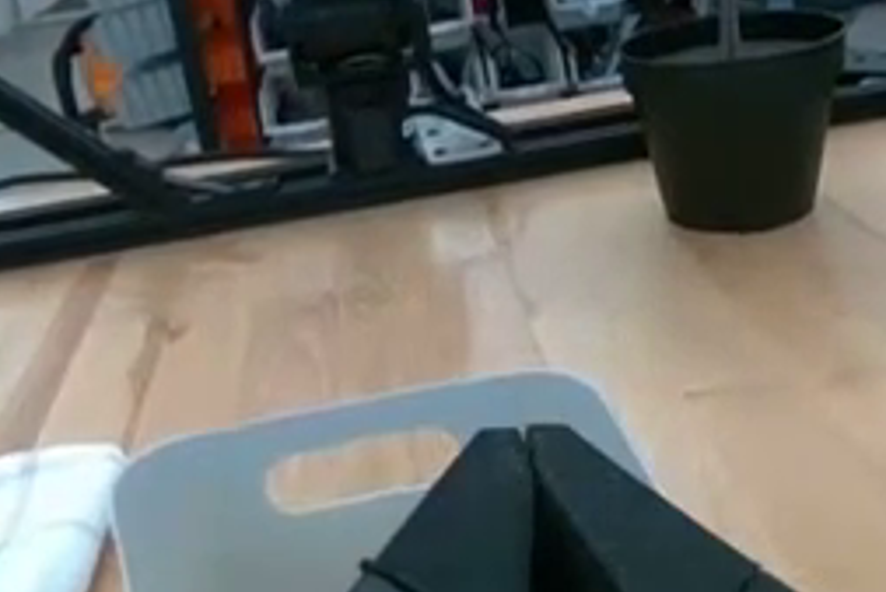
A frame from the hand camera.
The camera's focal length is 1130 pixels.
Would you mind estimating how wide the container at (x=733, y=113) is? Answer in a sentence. A grasp on the container at (x=733, y=113) requires a jaw opening of about 3.7 inches.
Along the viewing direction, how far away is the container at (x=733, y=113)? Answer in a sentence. The range from the camera to the container at (x=733, y=113) is 22.3 inches.
